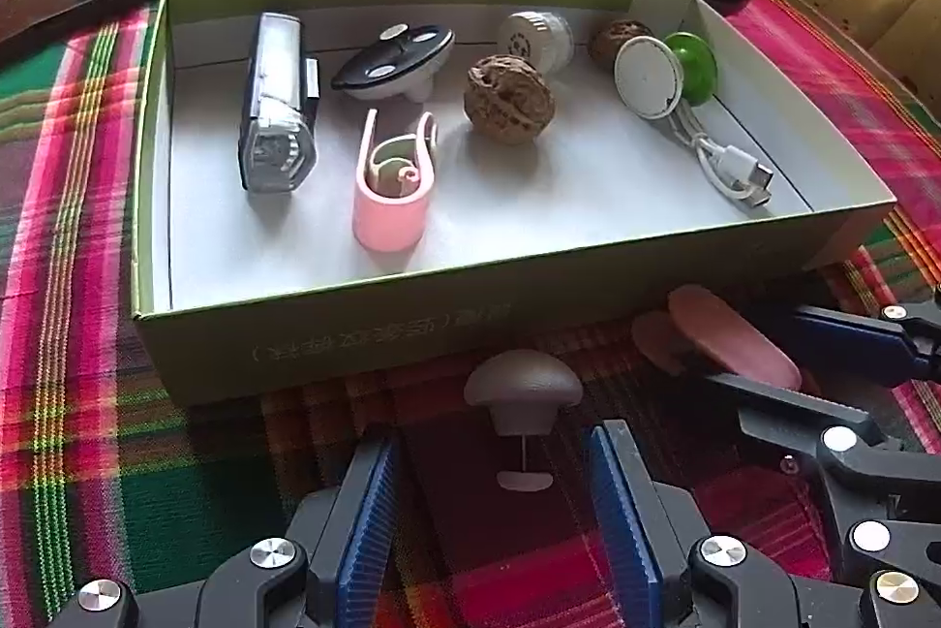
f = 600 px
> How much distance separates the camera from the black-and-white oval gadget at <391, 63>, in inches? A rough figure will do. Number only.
7
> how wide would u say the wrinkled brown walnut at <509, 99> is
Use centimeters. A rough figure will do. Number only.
3
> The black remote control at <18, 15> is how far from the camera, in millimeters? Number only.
190
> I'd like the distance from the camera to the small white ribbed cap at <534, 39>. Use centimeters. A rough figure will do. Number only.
21
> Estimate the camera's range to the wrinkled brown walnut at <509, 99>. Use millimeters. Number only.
188
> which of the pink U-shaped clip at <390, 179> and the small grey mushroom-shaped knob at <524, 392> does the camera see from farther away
pink U-shaped clip
